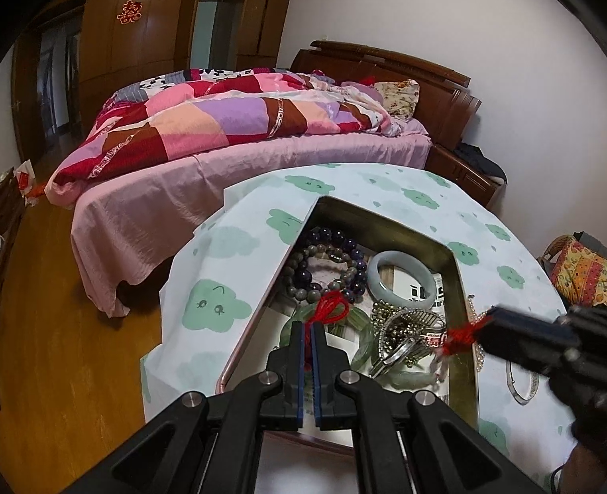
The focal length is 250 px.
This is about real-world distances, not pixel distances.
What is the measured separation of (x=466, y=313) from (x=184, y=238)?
30.35 inches

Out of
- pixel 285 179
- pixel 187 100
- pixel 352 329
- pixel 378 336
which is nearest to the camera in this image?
pixel 378 336

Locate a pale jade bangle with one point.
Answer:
[401, 277]

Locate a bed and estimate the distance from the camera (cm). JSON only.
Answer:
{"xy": [222, 150], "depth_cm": 70.5}

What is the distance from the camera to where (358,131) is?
112.1 cm

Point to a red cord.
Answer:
(333, 309)

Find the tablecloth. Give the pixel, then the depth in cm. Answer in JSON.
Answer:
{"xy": [206, 293], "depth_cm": 17.5}

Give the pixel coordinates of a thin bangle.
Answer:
(520, 383)

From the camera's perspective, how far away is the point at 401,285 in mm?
226

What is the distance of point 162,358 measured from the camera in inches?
5.73

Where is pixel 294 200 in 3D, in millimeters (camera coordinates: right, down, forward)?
(-11, -53, 282)

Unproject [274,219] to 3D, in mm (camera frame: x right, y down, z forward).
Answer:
(-30, -29, 252)

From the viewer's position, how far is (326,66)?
1962 millimetres

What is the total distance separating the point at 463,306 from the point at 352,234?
0.129 metres

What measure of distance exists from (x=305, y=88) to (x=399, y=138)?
0.618 meters

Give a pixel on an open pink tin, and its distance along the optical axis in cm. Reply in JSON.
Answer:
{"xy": [455, 283], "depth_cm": 19.0}

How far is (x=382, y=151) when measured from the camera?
1.141m

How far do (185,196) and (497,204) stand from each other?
2007mm

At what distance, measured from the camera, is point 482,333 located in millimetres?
83

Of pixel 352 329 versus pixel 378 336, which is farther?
pixel 352 329

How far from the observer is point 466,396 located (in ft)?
0.369

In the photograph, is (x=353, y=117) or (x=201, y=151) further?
(x=353, y=117)

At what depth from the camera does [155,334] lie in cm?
70.4
